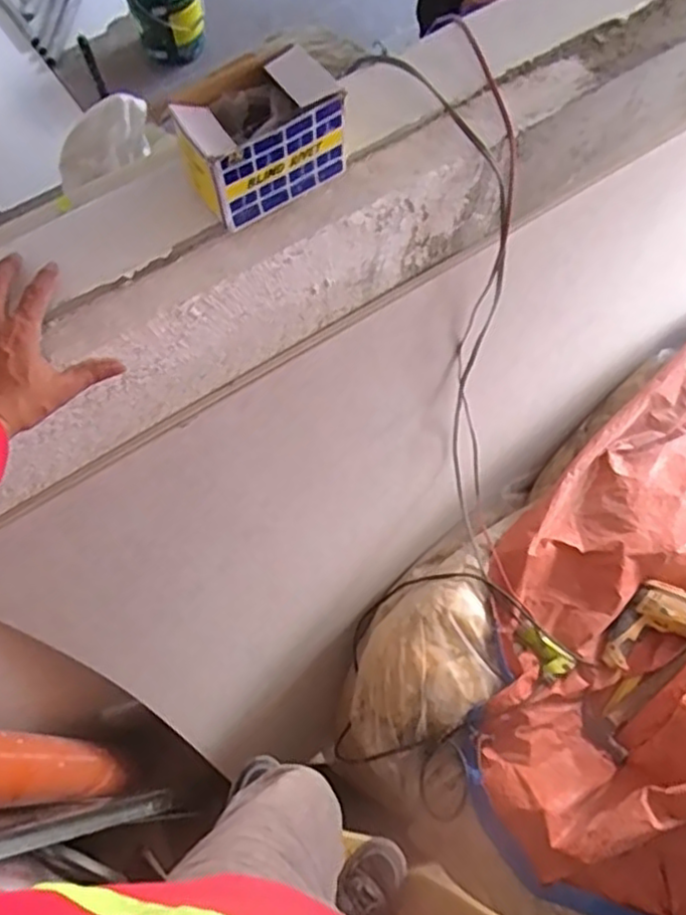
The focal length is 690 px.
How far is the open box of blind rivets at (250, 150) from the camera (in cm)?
63.8
